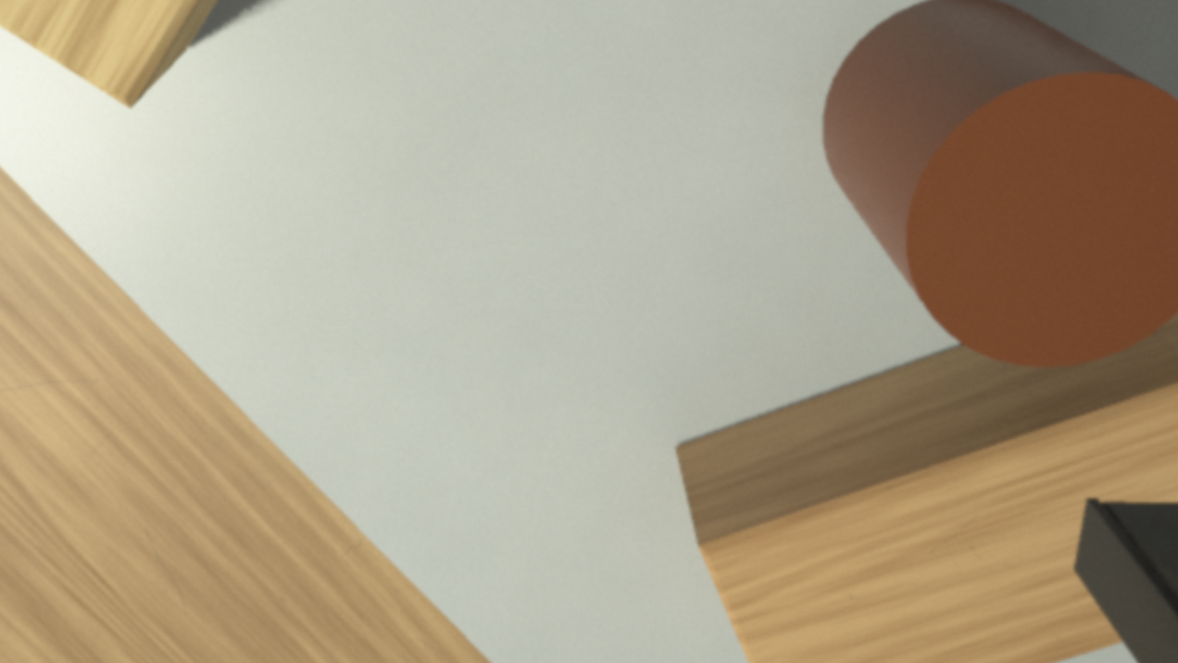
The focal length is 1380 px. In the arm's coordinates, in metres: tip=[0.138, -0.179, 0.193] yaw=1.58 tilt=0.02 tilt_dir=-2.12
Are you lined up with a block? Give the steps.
Block: pixel (985, 490)
Going straight down, the gripper lands at: (493, 102)
Gap right in the picture ≈ 0.075 m
Gap up in the picture ≈ -0.052 m
Picture right, in the arm's axes = (cos(yaw), sin(yaw)) = (cos(1.58), sin(1.58)) = (-0.009, 1.000)
Picture up, in the arm's axes = (-sin(yaw), cos(yaw)) = (-1.000, -0.009)
Move = gap right × picture right + gap up × picture up = 0.075 × (-0.009, 1.000) + (-0.052) × (-1.000, -0.009) = (0.051, 0.075) m
Target = tip + move = (0.138, -0.179) + (0.051, 0.075) = (0.189, -0.104) m
Distance to move = √(0.051² + 0.075²) = 0.091 m
Lined up (within 0.02 m)? 0.091 ≥ 0.02, so no
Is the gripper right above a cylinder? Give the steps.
Cylinder: pixel (1024, 181)
Going straight down, the gripper lands at: (493, 102)
Gap right in the picture ≈ 0.067 m
Gap up in the picture ≈ 0.003 m
Picture right, in the arm's axes = (cos(yaw), sin(yaw)) = (cos(1.58), sin(1.58)) = (-0.009, 1.000)
Picture up, in the arm's axes = (-sin(yaw), cos(yaw)) = (-1.000, -0.009)
Move = gap right × picture right + gap up × picture up = 0.067 × (-0.009, 1.000) + 0.003 × (-1.000, -0.009) = (-0.004, 0.067) m
Target = tip + move = (0.138, -0.179) + (-0.004, 0.067) = (0.134, -0.112) m
Distance to move = √((-0.004)² + 0.067²) = 0.067 m
Lined up (within 0.02 m)? 0.067 ≥ 0.02, so no
